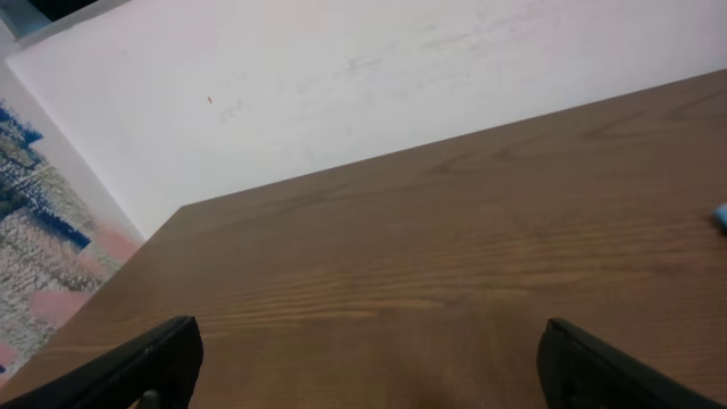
<question>which one is more distant point (115, 228) or point (415, 258)</question>
<answer>Looks like point (115, 228).</answer>
<question>dist point (585, 253) to point (147, 216)? I need it in centimetres.</question>
<answer>Estimated: 79.9 cm.</answer>
<question>Need to know the nearer one: point (585, 253) or point (227, 185).</question>
<answer>Point (585, 253) is in front.</answer>
<question>How far into the scene is point (147, 216), counting from the camera? I need it in centimetres.</question>
<answer>77.6 cm, roughly.</answer>
<question>Compare the depth of point (656, 235) and point (124, 285). Which is farther?</question>
<answer>Point (124, 285) is further away.</answer>
<question>I'm wondering how far point (656, 235) is from point (115, 228). I need it in centimetres.</question>
<answer>Approximately 89.4 cm.</answer>
